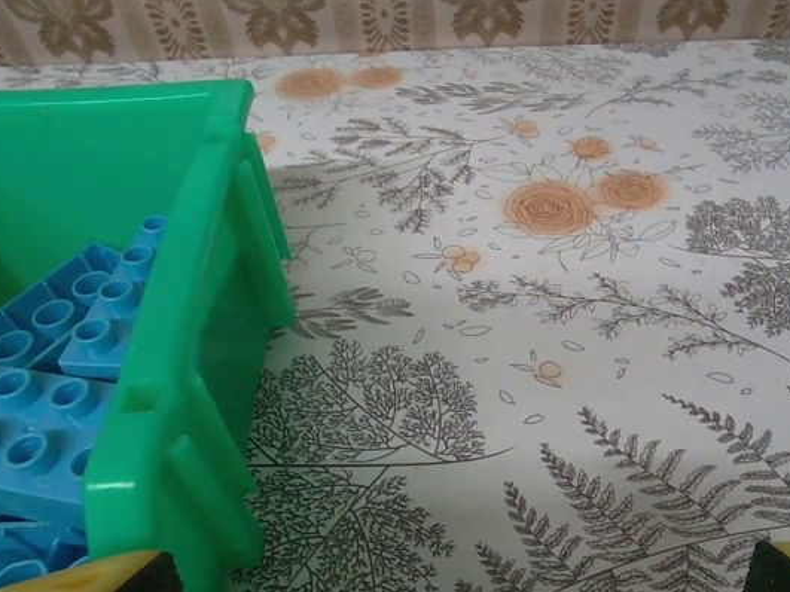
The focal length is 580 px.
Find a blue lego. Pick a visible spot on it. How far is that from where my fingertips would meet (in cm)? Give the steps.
Where the fingertips would meet: at (465, 574), depth ~ 9.3 cm
Blue lego: at (39, 420), depth ~ 13.8 cm
Ahead = object depth - fingertip depth = 13.8 - 9.3 = 4.5 cm
Right of the fingertips ~ -10.2 cm
Down from the fingertips ~ -2.0 cm
Total distance = sqrt(ahead**2 + right**2 + down**2) = sqrt(4.5**2 + (-10.2)**2 + (-2.0)**2) = 11.3 cm
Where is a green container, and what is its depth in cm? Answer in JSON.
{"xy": [85, 161], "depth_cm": 18.4}
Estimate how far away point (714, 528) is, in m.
0.166
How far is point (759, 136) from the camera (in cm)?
29.8
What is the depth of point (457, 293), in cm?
23.0
